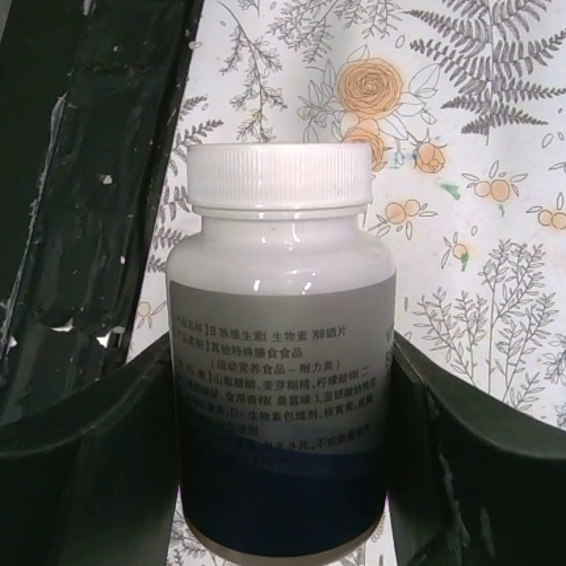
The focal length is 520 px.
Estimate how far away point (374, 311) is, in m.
0.100
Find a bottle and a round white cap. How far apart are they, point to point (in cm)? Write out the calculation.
Bottle: at (281, 288), depth ≈ 9.2 cm
Round white cap: at (269, 176), depth ≈ 9.3 cm
Offset across the image ≈ 2.0 cm
Depth offset = 9.3 - 9.2 = 0.1 cm
Straight-line distance = sqrt(offset across the image^2 + depth offset^2) = sqrt(2.0^2 + 0.1^2) = 2.0 cm
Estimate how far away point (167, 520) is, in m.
0.115
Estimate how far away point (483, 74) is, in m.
0.306
